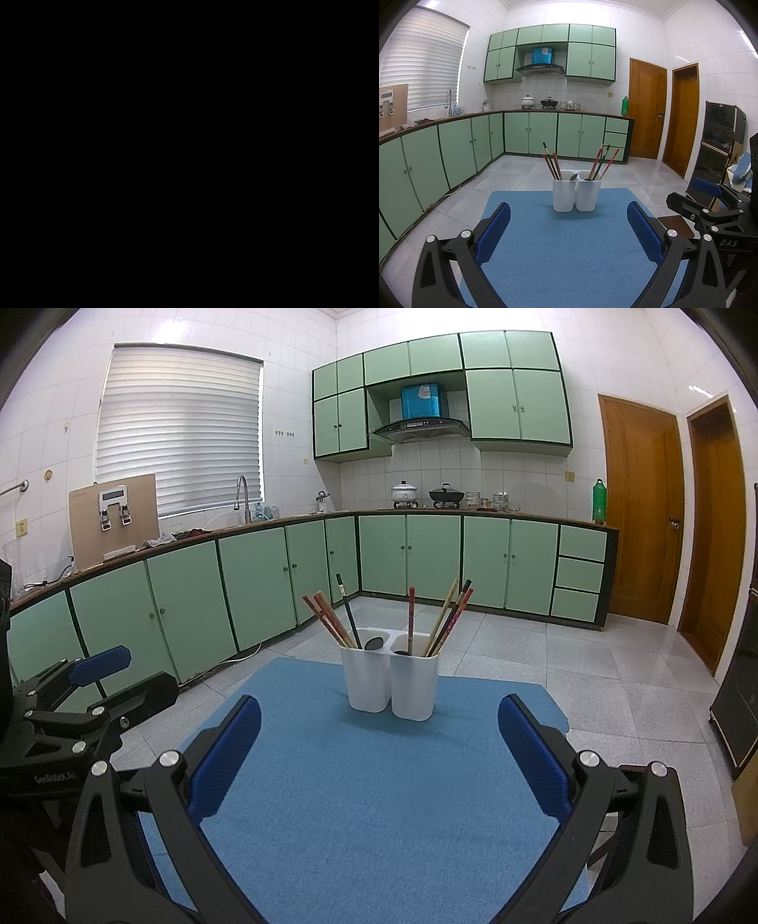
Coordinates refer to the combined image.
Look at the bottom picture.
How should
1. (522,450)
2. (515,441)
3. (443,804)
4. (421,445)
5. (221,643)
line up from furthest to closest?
(421,445) → (522,450) → (515,441) → (221,643) → (443,804)

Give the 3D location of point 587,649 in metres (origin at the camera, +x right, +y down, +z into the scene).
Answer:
(1.328, 0.204, 1.509)

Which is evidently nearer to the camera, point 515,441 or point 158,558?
point 158,558

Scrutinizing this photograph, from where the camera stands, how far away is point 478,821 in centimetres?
25.9

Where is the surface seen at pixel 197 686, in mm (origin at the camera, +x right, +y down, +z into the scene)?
(-991, 374, 1322)

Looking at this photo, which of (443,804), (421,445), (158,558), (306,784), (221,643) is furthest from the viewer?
(421,445)

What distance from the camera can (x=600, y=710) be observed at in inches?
39.95

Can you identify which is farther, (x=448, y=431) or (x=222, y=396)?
(x=448, y=431)

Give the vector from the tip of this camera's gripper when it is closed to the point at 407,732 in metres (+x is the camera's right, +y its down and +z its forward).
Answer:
(0.039, 0.137, 0.283)

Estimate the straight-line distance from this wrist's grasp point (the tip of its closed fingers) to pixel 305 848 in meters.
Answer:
0.255

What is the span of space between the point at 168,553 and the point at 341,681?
1176 mm

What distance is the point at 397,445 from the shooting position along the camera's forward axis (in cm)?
246.3

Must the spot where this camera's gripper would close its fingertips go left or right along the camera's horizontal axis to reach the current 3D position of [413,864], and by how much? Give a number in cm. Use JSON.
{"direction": "right", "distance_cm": 3.4}

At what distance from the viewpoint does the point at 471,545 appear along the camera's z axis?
6.619 feet

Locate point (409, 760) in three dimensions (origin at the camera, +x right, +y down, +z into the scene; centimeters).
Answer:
(4.1, 19.5, 36.3)

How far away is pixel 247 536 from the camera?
58.69 inches

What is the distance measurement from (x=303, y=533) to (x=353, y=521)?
25.43 inches

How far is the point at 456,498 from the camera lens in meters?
2.165

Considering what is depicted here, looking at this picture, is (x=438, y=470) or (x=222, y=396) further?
(x=438, y=470)

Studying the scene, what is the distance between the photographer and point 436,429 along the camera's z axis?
195.0cm

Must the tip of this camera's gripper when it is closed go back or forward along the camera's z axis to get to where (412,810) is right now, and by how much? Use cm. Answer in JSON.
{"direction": "forward", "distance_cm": 15.7}

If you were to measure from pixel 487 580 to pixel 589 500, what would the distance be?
3.915 feet

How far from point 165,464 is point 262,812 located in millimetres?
2063

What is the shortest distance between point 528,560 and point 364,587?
1.431 meters

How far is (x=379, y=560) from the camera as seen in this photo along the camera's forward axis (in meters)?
2.445

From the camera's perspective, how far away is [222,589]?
4.657ft

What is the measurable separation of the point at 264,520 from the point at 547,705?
2257 mm
